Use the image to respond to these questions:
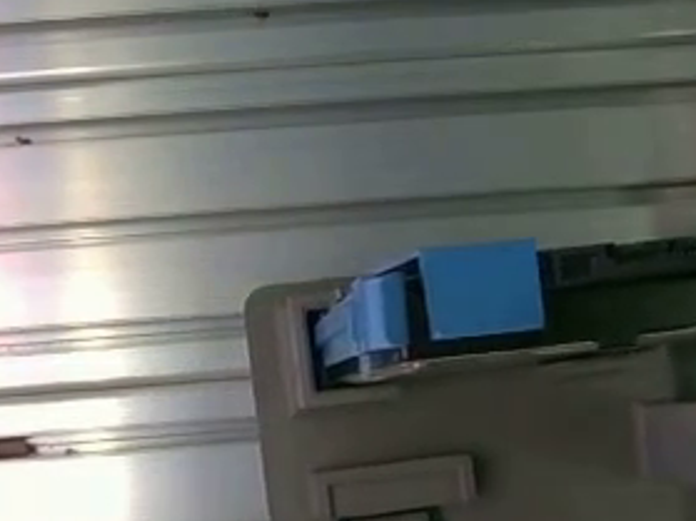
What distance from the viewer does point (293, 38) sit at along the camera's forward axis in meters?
0.398

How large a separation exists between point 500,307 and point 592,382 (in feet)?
0.564

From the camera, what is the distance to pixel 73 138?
1.255ft

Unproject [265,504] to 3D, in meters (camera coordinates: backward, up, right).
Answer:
(-0.368, -0.093, -0.031)

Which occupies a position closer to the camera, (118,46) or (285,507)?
(285,507)

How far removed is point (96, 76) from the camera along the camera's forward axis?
1.267 ft

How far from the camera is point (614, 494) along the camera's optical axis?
0.378 metres

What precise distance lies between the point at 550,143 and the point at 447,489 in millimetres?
142

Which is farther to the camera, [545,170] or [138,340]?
[545,170]

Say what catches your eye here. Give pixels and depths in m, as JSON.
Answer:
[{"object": "fixture tray", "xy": [550, 482], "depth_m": 0.375}, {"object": "disk", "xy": [462, 292], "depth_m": 0.225}]

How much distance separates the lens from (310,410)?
366 millimetres

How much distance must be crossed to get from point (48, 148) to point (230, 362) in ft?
0.356

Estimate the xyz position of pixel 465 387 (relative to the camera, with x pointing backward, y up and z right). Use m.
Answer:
(-0.375, -0.048, 0.043)

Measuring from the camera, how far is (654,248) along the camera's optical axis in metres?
0.238

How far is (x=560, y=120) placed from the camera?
0.405 m

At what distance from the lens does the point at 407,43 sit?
0.403 meters

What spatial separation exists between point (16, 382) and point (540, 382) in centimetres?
19.8
